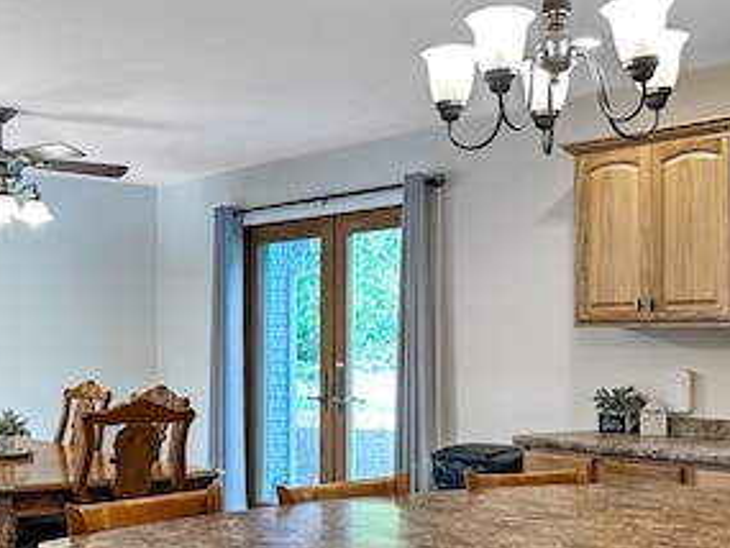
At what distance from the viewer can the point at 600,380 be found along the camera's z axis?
5267mm

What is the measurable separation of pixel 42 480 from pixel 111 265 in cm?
375

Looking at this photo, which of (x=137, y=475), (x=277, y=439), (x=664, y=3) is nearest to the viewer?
(x=664, y=3)

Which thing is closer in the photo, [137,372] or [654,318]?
[654,318]

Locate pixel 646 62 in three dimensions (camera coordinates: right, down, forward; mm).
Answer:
(594, -450, 2531)

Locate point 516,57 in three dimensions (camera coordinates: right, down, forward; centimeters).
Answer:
(32, -47, 253)

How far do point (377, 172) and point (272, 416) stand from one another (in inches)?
71.2

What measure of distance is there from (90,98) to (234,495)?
3050mm

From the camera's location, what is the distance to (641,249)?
4.77m

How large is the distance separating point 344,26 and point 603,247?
5.13ft

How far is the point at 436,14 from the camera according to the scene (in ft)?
13.0

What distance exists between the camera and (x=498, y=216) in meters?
5.71

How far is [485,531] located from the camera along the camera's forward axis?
238 centimetres

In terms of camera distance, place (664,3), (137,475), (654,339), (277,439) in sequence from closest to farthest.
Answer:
(664,3) → (137,475) → (654,339) → (277,439)

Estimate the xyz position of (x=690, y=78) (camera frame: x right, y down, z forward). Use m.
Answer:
(1.32, -0.80, 4.90)

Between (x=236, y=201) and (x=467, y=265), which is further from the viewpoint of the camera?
(x=236, y=201)

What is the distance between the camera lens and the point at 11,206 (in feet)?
16.5

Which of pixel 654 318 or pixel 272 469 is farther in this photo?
pixel 272 469

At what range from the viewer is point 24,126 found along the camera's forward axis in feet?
18.8

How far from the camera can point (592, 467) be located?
178 inches

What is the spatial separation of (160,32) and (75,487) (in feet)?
5.71

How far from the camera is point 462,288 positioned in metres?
5.88

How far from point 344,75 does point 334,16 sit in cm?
86
